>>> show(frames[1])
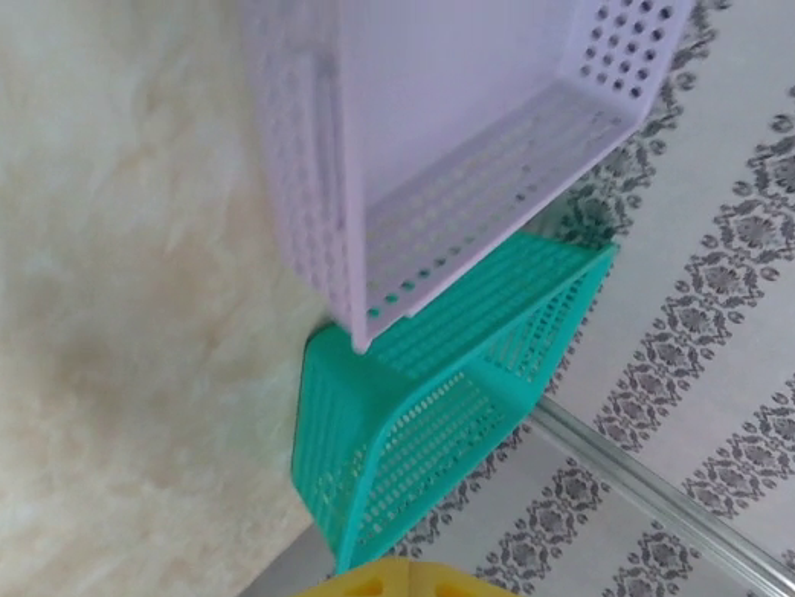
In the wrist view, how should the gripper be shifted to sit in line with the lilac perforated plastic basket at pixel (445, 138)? Approximately 2.6 cm right and 3.4 cm up.
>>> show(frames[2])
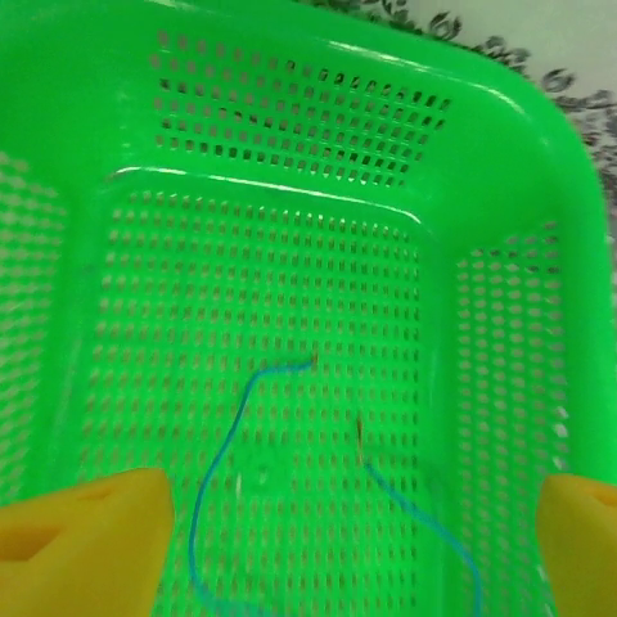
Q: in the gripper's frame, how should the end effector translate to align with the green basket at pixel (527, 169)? Shift 8.1 cm right and 2.8 cm up.
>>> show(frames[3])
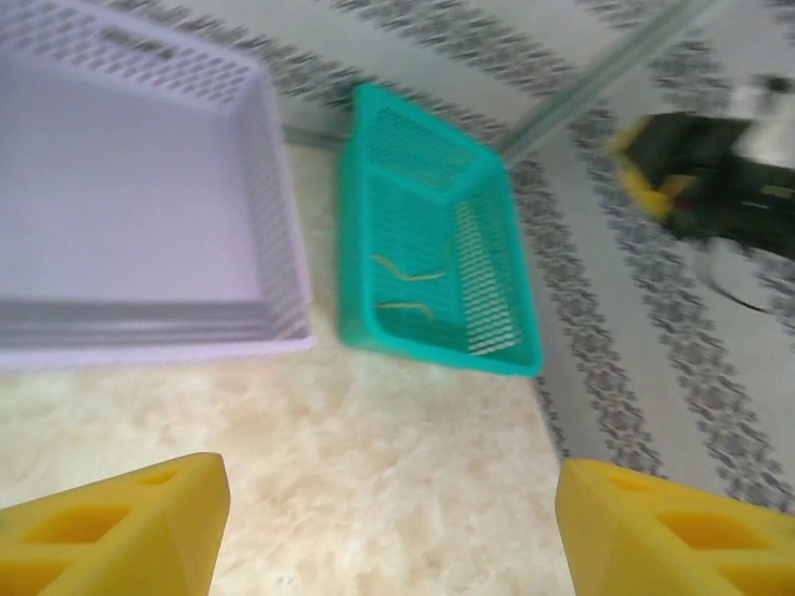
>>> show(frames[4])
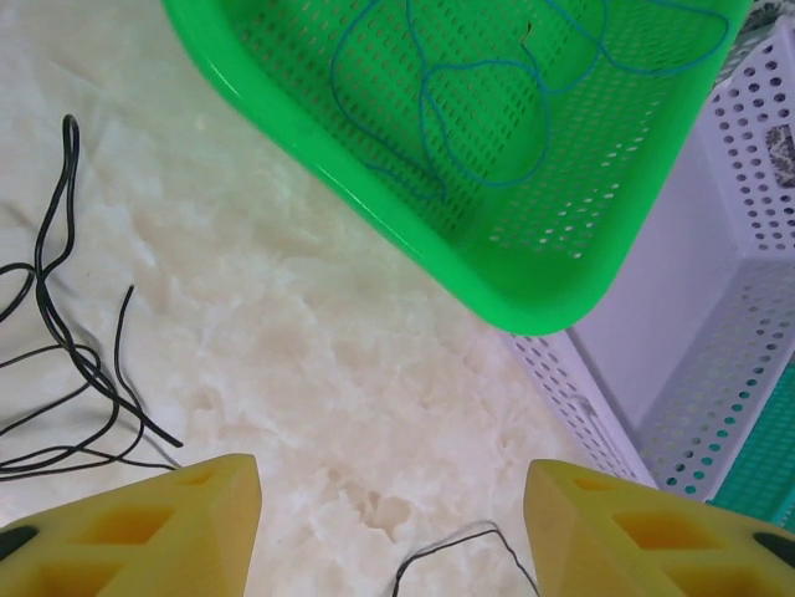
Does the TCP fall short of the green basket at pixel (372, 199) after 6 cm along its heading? Yes
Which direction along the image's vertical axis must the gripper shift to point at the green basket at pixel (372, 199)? Move up in the image.
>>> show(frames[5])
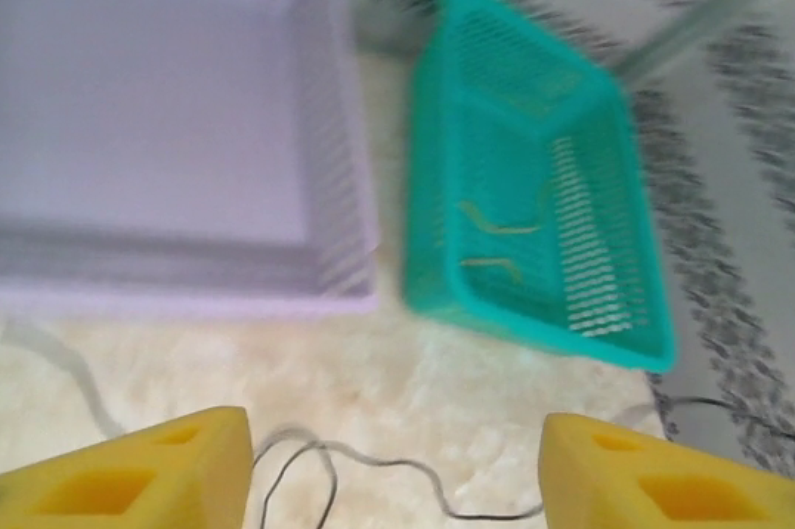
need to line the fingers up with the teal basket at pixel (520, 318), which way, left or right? That's right.
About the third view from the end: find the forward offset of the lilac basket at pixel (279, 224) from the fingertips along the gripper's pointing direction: Around 40.7 cm to go.
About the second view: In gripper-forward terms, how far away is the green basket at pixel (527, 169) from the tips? Estimated 17.6 cm.
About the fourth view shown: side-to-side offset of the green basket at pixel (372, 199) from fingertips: 0.8 cm left, approximately.
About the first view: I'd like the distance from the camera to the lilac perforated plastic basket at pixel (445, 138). The depth is 42.4 cm.
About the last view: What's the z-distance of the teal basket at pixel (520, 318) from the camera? I'd estimate 41.5 cm.
